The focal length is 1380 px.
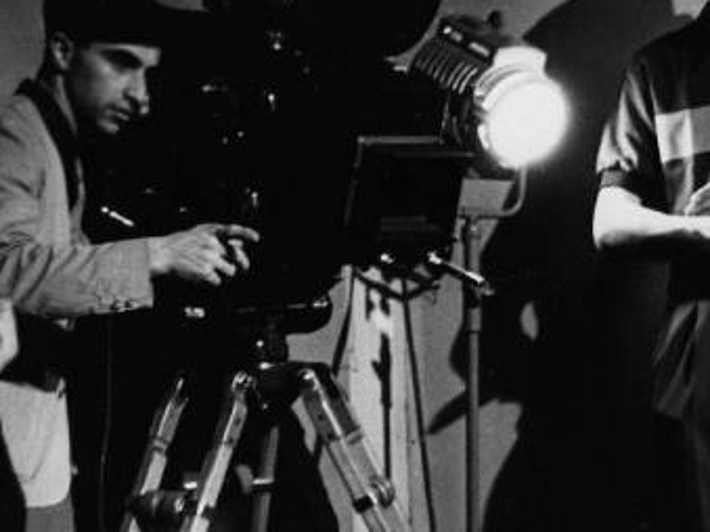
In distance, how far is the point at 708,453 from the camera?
2.16 meters

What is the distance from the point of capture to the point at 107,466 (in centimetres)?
223

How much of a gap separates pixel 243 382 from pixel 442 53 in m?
0.55

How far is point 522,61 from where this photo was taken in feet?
6.23

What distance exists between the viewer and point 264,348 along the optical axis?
197 cm

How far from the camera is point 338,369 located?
2.52m

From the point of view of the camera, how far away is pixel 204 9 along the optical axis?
2308 millimetres

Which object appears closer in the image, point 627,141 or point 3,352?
point 3,352

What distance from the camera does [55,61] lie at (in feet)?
6.84

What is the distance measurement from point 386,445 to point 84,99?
0.90 m

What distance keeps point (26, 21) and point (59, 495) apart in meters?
0.71

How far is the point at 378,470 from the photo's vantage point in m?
1.94

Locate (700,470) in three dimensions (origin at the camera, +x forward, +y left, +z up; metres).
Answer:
(2.15, -0.54, -0.32)

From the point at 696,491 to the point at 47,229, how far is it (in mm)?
1077

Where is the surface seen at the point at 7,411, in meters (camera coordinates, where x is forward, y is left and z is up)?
(1.91, 0.49, -0.20)

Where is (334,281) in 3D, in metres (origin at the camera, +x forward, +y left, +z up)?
(2.05, 0.03, -0.02)

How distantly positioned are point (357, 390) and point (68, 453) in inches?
25.3

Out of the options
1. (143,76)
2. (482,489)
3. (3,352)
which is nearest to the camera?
(3,352)

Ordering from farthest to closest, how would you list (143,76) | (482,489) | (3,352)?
(482,489), (143,76), (3,352)

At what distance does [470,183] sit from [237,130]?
524 millimetres

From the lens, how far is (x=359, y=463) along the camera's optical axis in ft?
6.29

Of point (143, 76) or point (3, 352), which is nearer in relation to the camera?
point (3, 352)

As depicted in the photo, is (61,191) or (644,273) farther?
(644,273)
